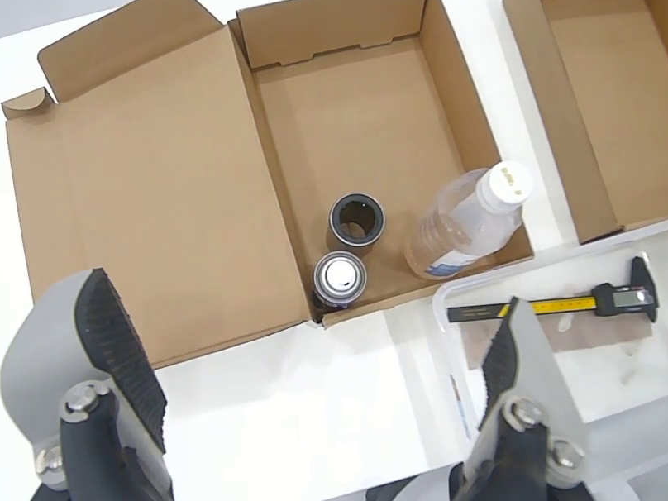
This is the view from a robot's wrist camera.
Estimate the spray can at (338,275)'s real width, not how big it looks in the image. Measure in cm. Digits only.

4.8

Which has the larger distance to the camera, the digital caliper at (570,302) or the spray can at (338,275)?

digital caliper

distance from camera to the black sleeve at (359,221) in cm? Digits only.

38.8

